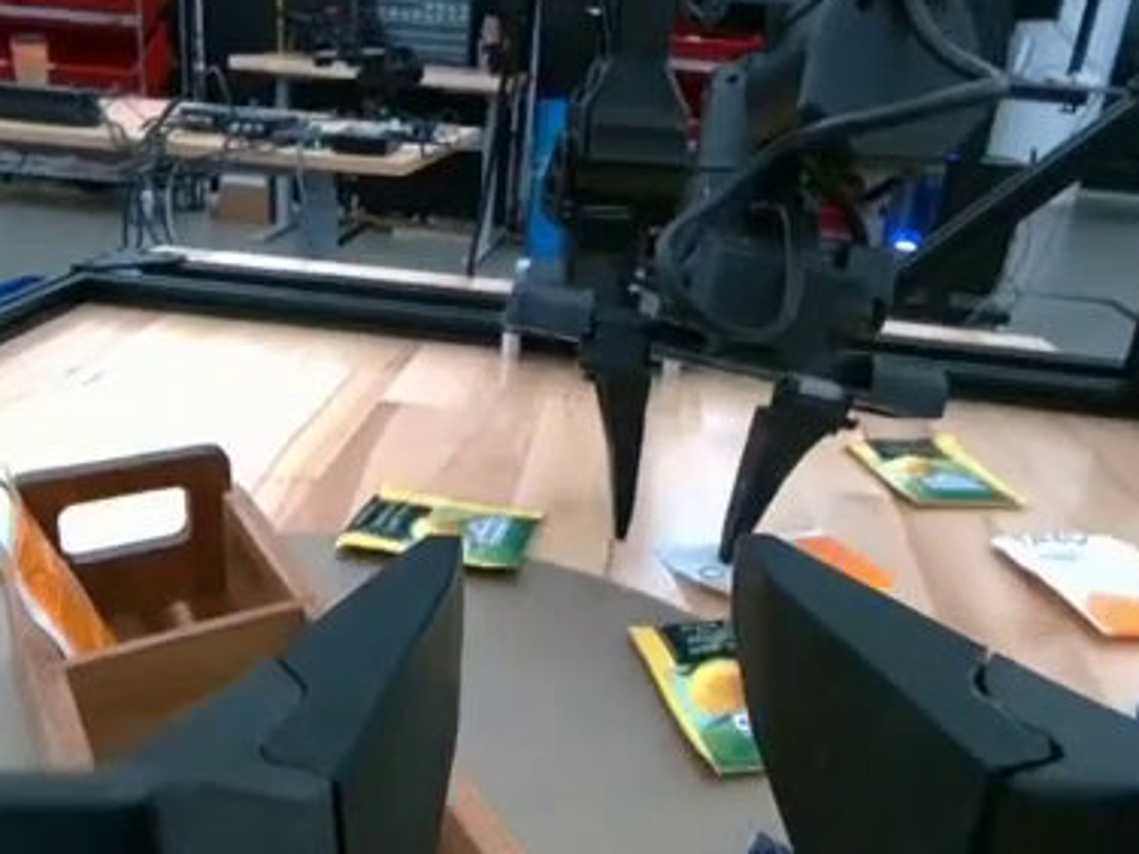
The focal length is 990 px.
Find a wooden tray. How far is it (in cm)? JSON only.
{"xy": [186, 598], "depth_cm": 33.7}
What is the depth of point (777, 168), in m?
0.334
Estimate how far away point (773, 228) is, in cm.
35.0
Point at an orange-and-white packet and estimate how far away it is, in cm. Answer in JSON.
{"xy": [1089, 567], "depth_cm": 43.2}
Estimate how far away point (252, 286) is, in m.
0.708
